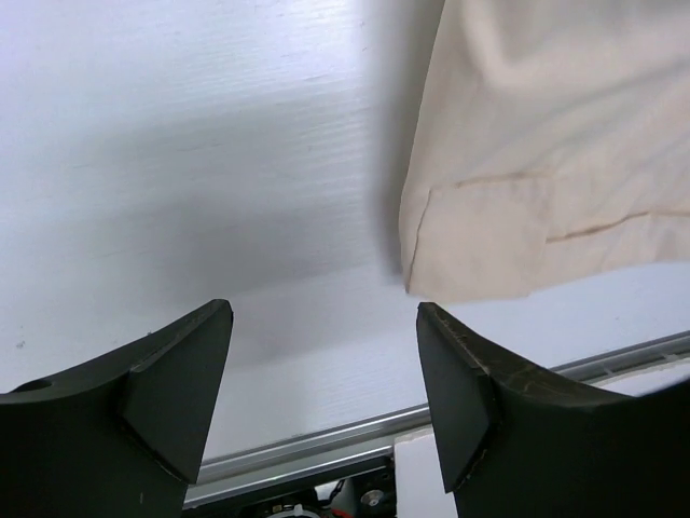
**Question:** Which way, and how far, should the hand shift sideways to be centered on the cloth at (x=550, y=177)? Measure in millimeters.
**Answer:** right by 122 millimeters

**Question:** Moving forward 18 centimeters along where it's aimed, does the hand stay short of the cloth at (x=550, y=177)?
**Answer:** no

